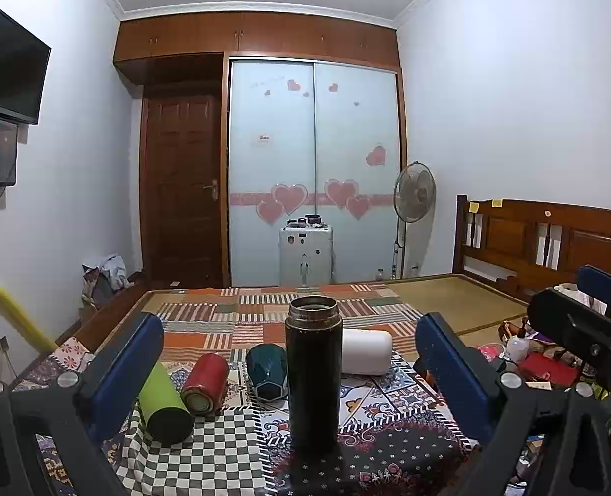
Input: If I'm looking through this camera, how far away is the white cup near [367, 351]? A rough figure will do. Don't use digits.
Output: Four hundred ninety-five millimetres.
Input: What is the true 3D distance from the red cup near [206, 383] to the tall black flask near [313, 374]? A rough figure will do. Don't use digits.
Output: One hundred ninety-eight millimetres.
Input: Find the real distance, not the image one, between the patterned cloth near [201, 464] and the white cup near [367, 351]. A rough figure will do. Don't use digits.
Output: Three hundred twenty-one millimetres.
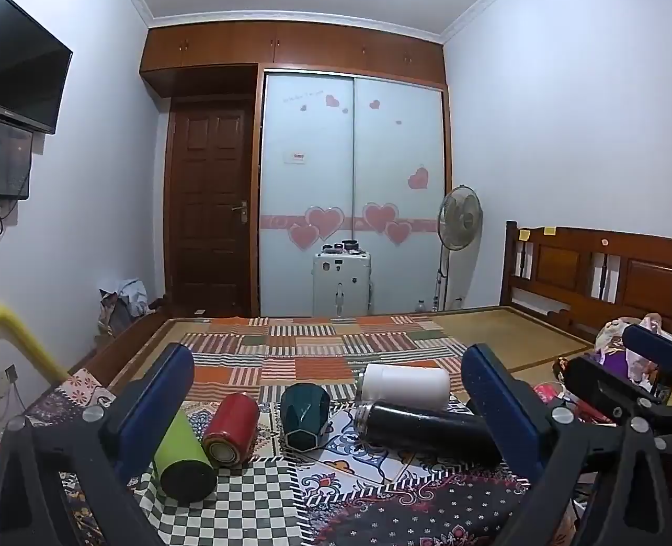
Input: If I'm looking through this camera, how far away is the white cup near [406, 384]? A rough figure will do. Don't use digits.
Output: Four hundred forty-nine millimetres.
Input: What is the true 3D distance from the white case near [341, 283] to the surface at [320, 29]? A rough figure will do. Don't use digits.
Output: Two thousand thirty-eight millimetres.
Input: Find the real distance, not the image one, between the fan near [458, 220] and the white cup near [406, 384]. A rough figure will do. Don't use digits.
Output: One thousand seven hundred forty millimetres.
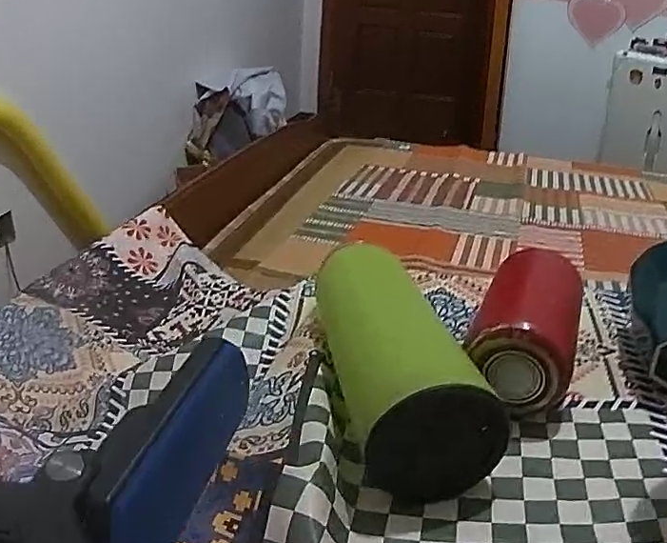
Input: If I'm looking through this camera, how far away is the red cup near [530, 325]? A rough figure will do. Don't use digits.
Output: Two hundred eighty-one millimetres.
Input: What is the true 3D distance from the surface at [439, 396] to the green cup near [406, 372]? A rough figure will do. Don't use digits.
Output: Eighteen millimetres.
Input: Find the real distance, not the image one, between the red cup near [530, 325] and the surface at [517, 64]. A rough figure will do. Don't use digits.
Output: Two thousand sixty-five millimetres.
